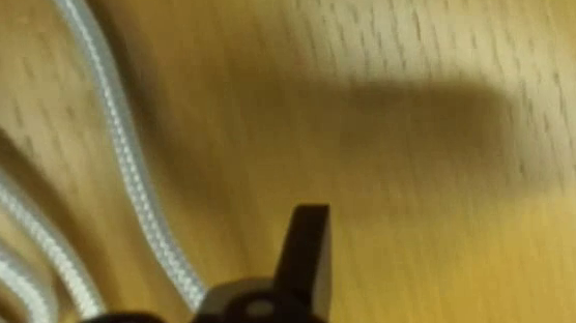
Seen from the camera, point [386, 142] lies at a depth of 20 cm.
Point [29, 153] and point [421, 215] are 10 cm apart.
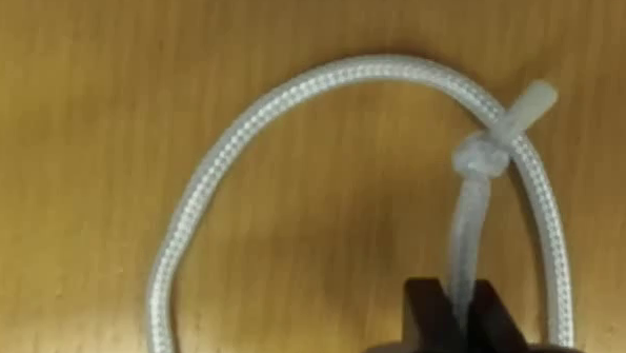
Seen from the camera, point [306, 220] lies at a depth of 19 cm.
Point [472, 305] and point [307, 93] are 7 cm apart.
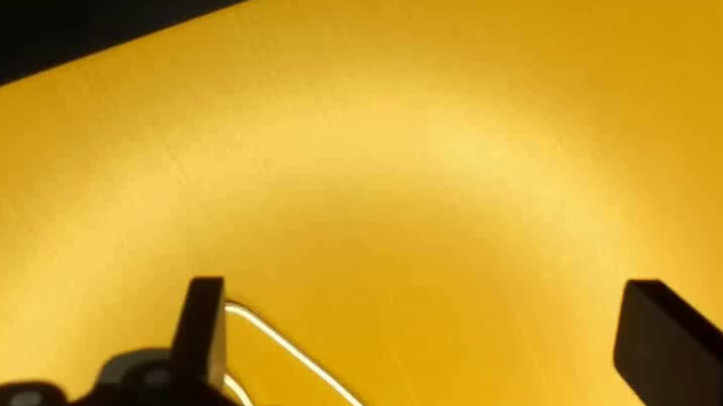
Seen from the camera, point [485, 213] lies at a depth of 56 cm.
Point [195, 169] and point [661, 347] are 38 cm apart.
